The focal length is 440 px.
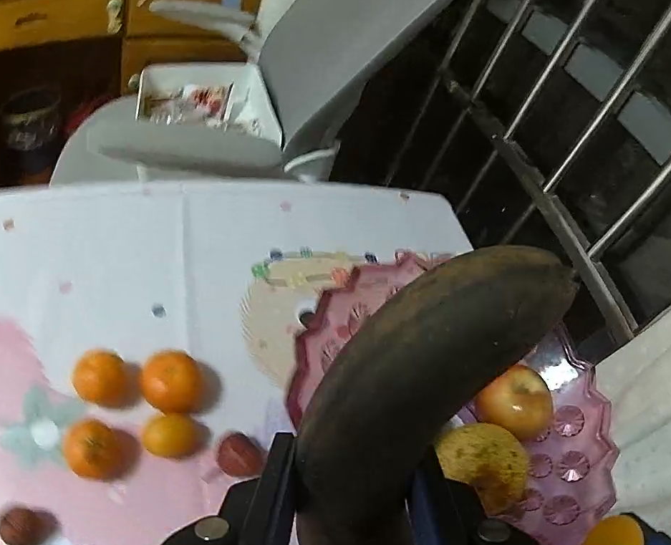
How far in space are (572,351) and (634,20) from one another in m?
0.420

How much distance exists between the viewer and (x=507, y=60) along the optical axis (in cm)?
60.5

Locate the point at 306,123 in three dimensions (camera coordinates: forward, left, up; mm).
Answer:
(576, 40, 204)

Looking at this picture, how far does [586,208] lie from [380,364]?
519 mm

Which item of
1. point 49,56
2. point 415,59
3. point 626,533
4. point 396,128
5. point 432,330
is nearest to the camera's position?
point 432,330

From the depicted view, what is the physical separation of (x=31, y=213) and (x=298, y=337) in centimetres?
31.6

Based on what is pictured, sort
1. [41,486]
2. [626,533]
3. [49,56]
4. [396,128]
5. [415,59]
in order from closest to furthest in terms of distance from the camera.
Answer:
[626,533] → [41,486] → [415,59] → [396,128] → [49,56]

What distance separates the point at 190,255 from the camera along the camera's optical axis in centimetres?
38.6

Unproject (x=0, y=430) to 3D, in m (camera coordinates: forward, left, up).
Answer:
(0.238, 0.247, -0.104)

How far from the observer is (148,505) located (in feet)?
0.799

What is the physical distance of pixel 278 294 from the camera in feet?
1.265

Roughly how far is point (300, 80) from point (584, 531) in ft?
2.245

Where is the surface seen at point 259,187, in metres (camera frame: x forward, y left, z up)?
(0.469, 0.082, 0.093)

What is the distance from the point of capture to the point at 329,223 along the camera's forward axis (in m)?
0.463

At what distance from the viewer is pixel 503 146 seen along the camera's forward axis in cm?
61.2

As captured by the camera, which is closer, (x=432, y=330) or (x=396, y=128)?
(x=432, y=330)

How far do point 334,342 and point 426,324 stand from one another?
223 millimetres

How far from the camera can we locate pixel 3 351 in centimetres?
27.5

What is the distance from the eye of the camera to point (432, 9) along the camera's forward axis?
42.9 centimetres

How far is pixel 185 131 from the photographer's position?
47.1cm

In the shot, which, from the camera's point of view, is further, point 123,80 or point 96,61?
point 96,61

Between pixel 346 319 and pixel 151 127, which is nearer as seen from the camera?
pixel 346 319

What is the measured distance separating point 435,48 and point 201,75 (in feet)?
1.566
